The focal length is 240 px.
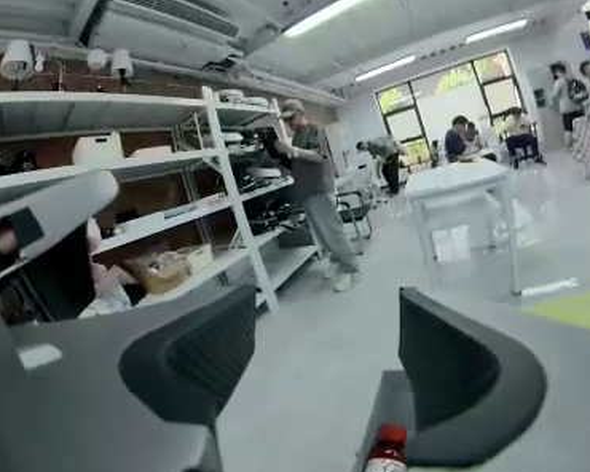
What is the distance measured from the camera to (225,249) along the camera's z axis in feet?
7.034

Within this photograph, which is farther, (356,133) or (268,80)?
(356,133)

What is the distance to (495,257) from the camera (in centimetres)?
156.4

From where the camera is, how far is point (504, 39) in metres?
2.564

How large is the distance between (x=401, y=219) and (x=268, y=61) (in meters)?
3.072

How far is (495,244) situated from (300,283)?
72.18 inches

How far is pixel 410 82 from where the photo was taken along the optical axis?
3874 millimetres

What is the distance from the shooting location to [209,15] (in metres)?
1.454

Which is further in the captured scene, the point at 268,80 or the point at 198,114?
the point at 268,80

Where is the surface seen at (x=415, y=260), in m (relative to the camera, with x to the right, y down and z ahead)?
(1.093, 0.267, 2.102)

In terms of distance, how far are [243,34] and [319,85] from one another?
90.38 inches

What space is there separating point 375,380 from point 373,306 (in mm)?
641

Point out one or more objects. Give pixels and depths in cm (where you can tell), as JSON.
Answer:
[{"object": "bottle", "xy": [381, 464]}, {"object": "shelves", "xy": [238, 211], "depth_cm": 193.4}]

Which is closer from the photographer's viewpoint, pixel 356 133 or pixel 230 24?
pixel 230 24

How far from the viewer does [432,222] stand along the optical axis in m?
1.257

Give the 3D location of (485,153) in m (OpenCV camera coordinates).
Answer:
(2.294, -0.870, 2.250)

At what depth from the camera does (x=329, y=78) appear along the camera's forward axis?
12.248ft

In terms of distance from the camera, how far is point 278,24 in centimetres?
170.3
